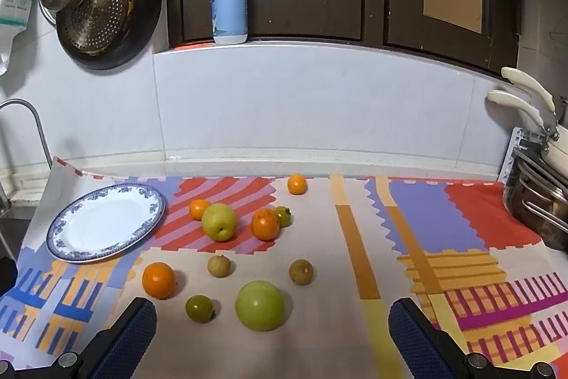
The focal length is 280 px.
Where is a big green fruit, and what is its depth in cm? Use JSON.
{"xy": [260, 304], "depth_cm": 25.2}
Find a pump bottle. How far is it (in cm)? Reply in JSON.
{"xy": [228, 5], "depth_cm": 35.7}
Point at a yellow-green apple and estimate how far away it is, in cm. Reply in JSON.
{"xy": [218, 222], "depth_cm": 35.7}
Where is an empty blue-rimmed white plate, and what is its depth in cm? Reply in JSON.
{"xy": [107, 221], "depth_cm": 41.4}
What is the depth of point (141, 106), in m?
0.450
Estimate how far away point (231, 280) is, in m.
0.321
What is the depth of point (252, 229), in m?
0.370
